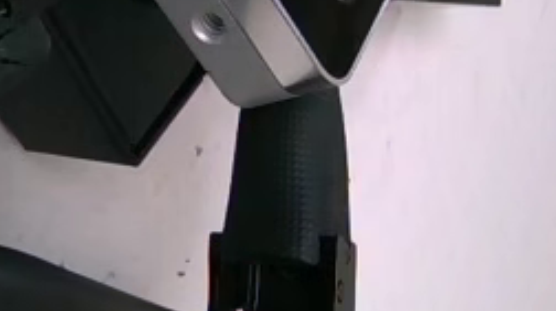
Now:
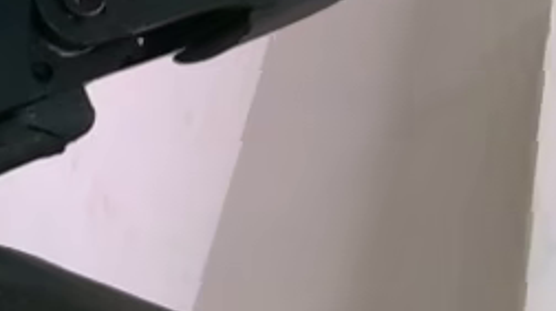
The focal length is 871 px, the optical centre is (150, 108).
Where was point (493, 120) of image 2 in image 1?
out of view
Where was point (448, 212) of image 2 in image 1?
out of view
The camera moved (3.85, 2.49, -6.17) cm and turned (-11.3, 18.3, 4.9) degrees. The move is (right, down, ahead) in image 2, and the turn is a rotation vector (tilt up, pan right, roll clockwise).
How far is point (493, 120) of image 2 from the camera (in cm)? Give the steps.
Same point in image 1: out of view, so can't triangulate
Estimated depth: about 62.5 cm
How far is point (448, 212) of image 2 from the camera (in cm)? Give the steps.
Same point in image 1: out of view, so can't triangulate
Estimated depth: about 60.5 cm
